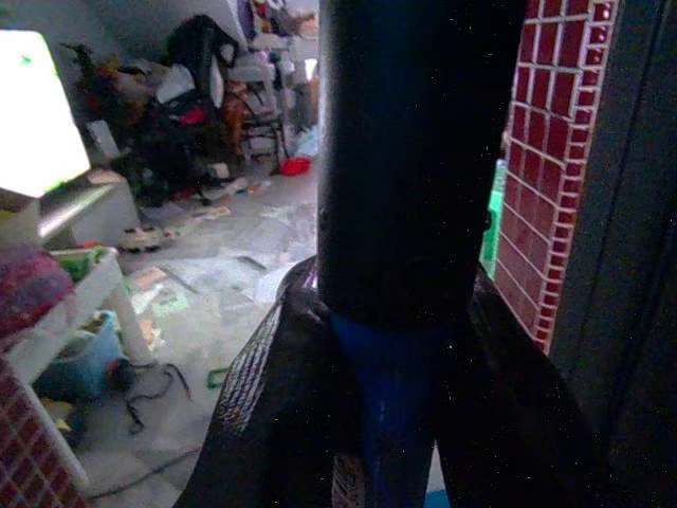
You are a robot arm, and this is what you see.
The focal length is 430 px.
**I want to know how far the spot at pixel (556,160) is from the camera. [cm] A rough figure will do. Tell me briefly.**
Close to 53 centimeters.

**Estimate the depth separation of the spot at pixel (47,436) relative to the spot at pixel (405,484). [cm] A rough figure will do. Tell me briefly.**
Around 78 centimeters deeper.

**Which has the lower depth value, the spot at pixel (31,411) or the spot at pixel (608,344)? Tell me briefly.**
The spot at pixel (608,344).

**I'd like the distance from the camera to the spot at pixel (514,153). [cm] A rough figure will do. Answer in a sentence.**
It's 63 centimeters away.

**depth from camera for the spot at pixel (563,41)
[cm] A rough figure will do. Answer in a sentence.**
That's 50 centimeters.

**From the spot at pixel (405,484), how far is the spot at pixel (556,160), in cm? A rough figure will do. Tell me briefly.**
About 54 centimeters.

